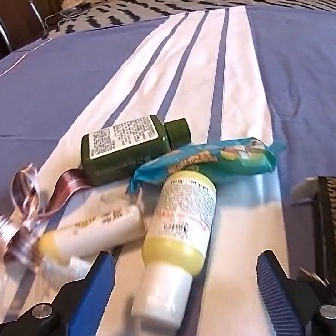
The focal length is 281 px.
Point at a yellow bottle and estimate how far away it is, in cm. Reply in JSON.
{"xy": [178, 235], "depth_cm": 12.9}
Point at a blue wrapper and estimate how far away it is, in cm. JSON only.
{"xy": [211, 159], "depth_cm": 15.7}
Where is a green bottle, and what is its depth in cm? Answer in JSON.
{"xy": [130, 150], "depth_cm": 19.1}
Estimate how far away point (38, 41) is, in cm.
74.5
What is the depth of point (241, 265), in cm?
13.9
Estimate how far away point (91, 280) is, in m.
0.09
